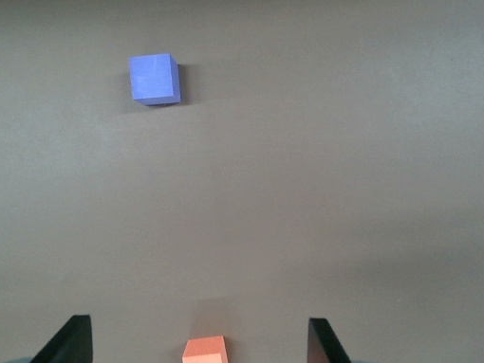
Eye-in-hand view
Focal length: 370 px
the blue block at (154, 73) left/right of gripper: left
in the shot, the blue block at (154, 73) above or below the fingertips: above
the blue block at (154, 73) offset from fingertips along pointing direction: 37 cm
